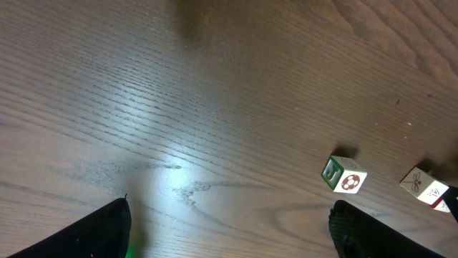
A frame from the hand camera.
**What's the along-axis gap between the gripper tips and the soccer-ball block at [344, 175], in meters? Just the number.**
0.126

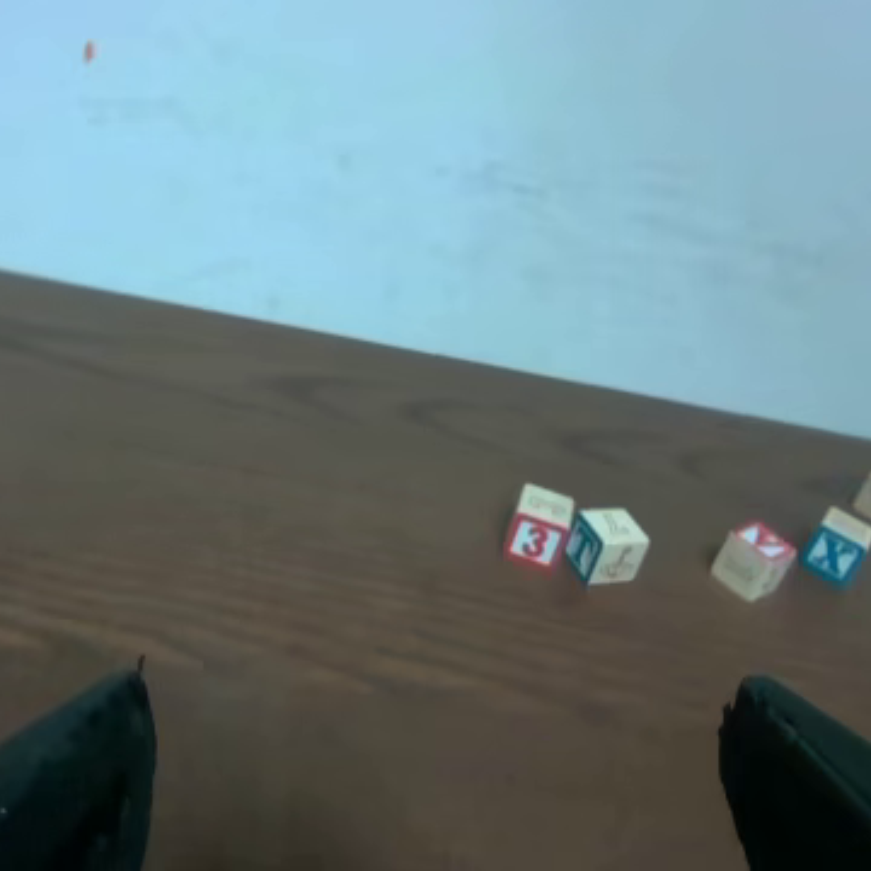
**What's the along-axis gap between the gripper tips and the soccer-ball block at [610, 543], in meters? Just the number.**
0.272

